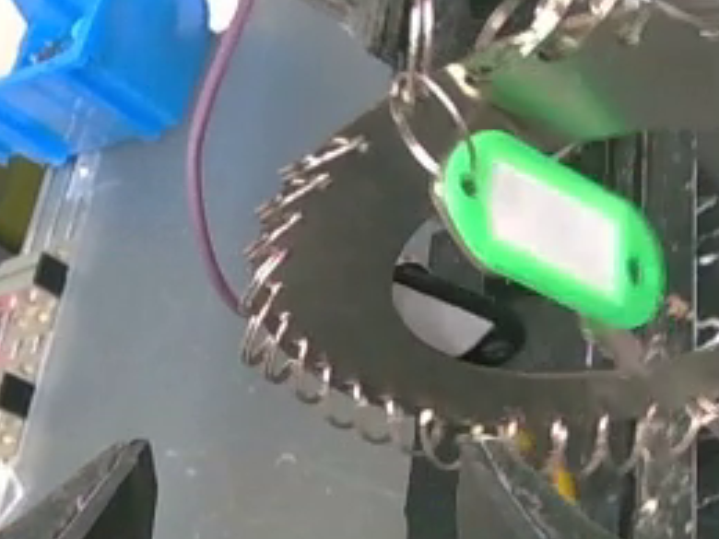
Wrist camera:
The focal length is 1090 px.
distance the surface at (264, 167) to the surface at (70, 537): 0.689 m
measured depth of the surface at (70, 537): 0.101 m
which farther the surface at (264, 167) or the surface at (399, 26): the surface at (264, 167)
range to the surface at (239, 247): 0.756 m
